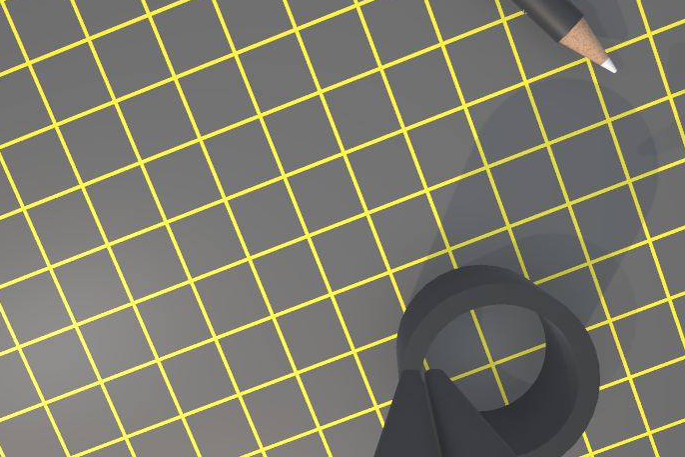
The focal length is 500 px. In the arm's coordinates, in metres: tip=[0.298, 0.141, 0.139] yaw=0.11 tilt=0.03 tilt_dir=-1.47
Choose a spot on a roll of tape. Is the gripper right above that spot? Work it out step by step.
Roll of tape: pixel (560, 374)
Going straight down, the gripper lands at: (399, 264)
Error right in the picture ≈ 0.084 m
Error up in the picture ≈ -0.054 m
Picture right, in the arm's axes = (cos(yaw), sin(yaw)) = (cos(0.11), sin(0.11)) = (0.994, 0.110)
Picture up, in the arm's axes = (-sin(yaw), cos(yaw)) = (-0.110, 0.994)
Move = error right * picture right + error up * picture up = 0.084 * (0.994, 0.110) + (-0.054) * (-0.110, 0.994) = (0.089, -0.044) m
Goal = tip + move = (0.298, 0.141) + (0.089, -0.044) = (0.387, 0.097) m
Length of the move = sqrt(0.089^2 + (-0.044)^2) = 0.099 m
Lined up (within 0.02 m)? 0.099 >= 0.02, so no
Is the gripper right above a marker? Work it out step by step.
Marker: pixel (554, 15)
Going straight down, the gripper lands at: (399, 264)
Error right in the picture ≈ 0.080 m
Error up in the picture ≈ 0.130 m
Picture right, in the arm's axes = (cos(yaw), sin(yaw)) = (cos(0.11), sin(0.11)) = (0.994, 0.110)
Picture up, in the arm's axes = (-sin(yaw), cos(yaw)) = (-0.110, 0.994)
Move = error right * picture right + error up * picture up = 0.080 * (0.994, 0.110) + 0.130 * (-0.110, 0.994) = (0.065, 0.138) m
Goal = tip + move = (0.298, 0.141) + (0.065, 0.138) = (0.363, 0.279) m
Length of the move = sqrt(0.065^2 + 0.138^2) = 0.153 m
Lined up (within 0.02 m)? 0.153 >= 0.02, so no
